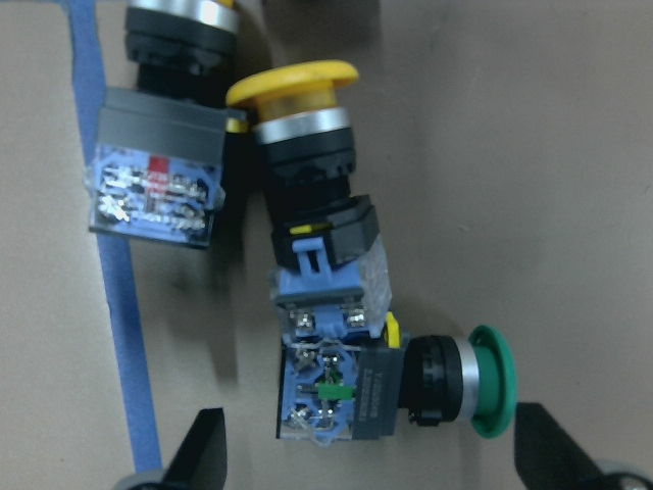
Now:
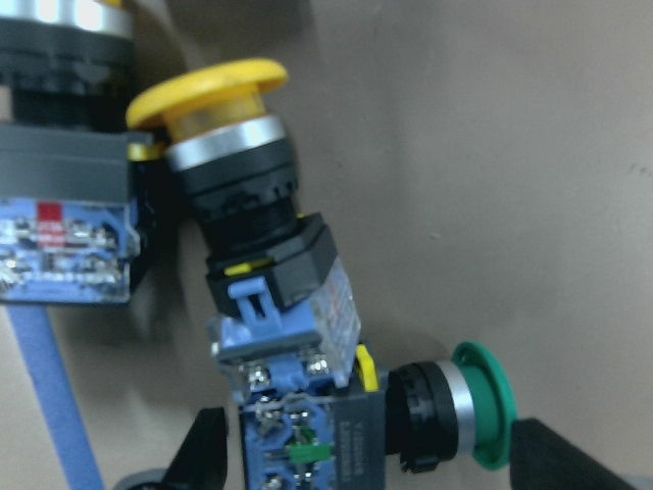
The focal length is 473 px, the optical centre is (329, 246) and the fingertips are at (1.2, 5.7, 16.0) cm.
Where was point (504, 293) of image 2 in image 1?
[519, 287]
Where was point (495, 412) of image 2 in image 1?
[497, 388]
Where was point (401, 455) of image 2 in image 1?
[410, 409]
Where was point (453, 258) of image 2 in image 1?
[477, 250]
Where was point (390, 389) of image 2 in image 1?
[408, 352]
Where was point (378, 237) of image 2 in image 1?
[414, 223]
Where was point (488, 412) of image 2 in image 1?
[491, 387]
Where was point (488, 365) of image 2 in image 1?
[498, 348]
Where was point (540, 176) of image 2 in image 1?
[561, 186]
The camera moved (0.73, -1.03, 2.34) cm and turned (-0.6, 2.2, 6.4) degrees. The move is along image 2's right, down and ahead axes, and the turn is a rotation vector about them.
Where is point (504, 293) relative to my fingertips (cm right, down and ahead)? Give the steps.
Match in image 1: (519, 287)
Lens distortion: small
Without the rotation = (519, 287) rotated by (0.6, -2.2, -6.4) degrees = (501, 261)
Parallax in y = 261 - 293 = -32 px
Pixels from centre = 261 - 246 = 15 px
Depth = (focal length * move down - pixels from centre * move ahead) / parallax = (473 * (-1.03) - 15 * 2.34) / (-32) = (-487.19 - 35.1) / (-32) = -522.29 / (-32) = 16.3 cm
Right of the camera = (x - centre x) * depth / focal length = (504 - 329) * 16.3 / 473 = 6.0 cm
Down from the camera = (y - centre y) * depth / focal length = (293 - 246) * 16.3 / 473 = 1.6 cm
Offset = (right, down, depth) - fingertips = (6.0, 1.6, 16.3) - (1.2, 5.7, 16.0) = (4.8, -4.1, 0.3) cm
Is that point where the fingertips would close? no
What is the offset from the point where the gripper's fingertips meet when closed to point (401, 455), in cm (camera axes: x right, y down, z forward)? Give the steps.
Match in image 1: (410, 409)
Lens distortion: small
Without the rotation = (410, 409) rotated by (0.6, -2.2, -6.4) degrees = (408, 394)
Parallax in y = 394 - 455 = -61 px
Pixels from centre = 394 - 246 = 148 px
Depth = (focal length * move down - pixels from centre * move ahead) / parallax = (473 * (-1.03) - 148 * 2.34) / (-61) = (-487.19 - 346.32) / (-61) = -833.51 / (-61) = 13.7 cm
Right of the camera = (x - centre x) * depth / focal length = (401 - 329) * 13.7 / 473 = 2.1 cm
Down from the camera = (y - centre y) * depth / focal length = (455 - 246) * 13.7 / 473 = 6.1 cm
Offset = (right, down, depth) - fingertips = (2.1, 6.1, 13.7) - (1.2, 5.7, 16.0) = (0.9, 0.4, -2.3) cm
Is that point where the fingertips would close? yes
